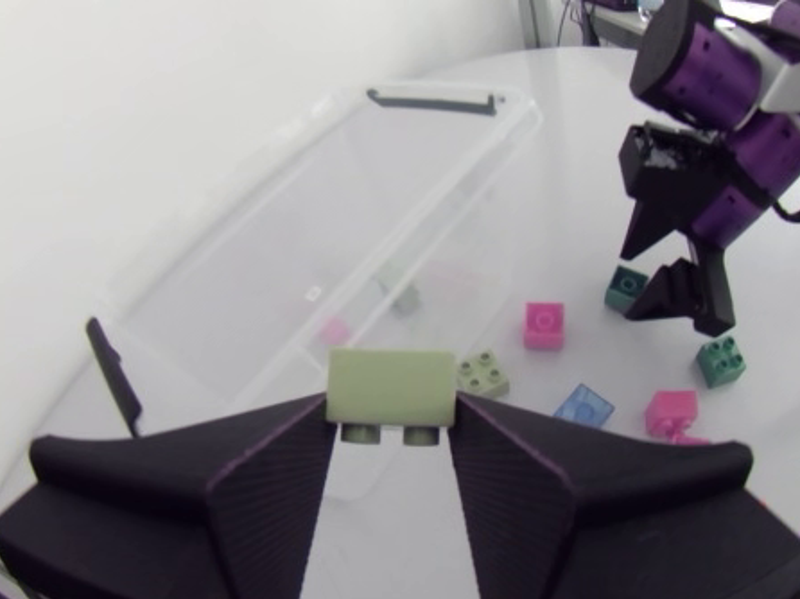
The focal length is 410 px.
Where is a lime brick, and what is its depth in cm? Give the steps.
Position in the image: (391, 384)
Edges: (390, 425), (392, 350)
Span in the image = sqrt((392 - 390)**2 + (425 - 350)**2) = 75 px
Physical span ~ 1.9 cm
Depth = focal length * physical span / span in the image = 410 * 1.9 / 75 = 10.4 cm
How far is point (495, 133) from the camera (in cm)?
20.0
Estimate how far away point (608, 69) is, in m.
0.604
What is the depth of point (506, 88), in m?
0.236
